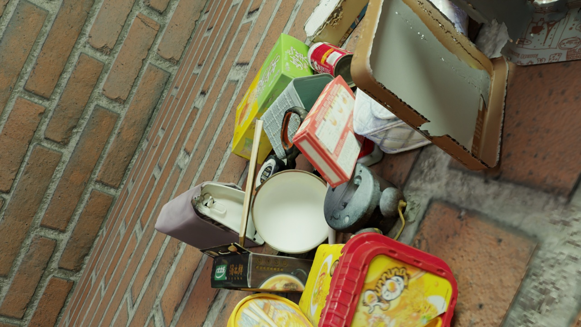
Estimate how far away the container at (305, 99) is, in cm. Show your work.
Edges: (328, 73), (277, 156)
True size: about 14.9 cm
Size in pixels = sqrt((328 - 277)^2 + (156 - 73)^2) = 97 px
Focal length: about 420 px
Distance = focal length * true size / size in pixels = 420 * 14.9 / 97 = 64.5 cm
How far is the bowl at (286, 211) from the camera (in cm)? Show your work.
Edges: (290, 169), (290, 253)
True size: about 11.6 cm
Size in pixels = 253 - 169 = 84 px
Distance = focal length * true size / size in pixels = 420 * 11.6 / 84 = 58.0 cm
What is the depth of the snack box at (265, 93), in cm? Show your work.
Edges: (300, 40), (237, 155)
True size: about 25.7 cm
Size in pixels = sqrt((300 - 237)^2 + (155 - 40)^2) = 131 px
Distance = focal length * true size / size in pixels = 420 * 25.7 / 131 = 82.4 cm
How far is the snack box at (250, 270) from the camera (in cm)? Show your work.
Edges: (203, 252), (312, 261)
True size: about 14.7 cm
Size in pixels = sqrt((312 - 203)^2 + (261 - 252)^2) = 109 px
Distance = focal length * true size / size in pixels = 420 * 14.7 / 109 = 56.6 cm
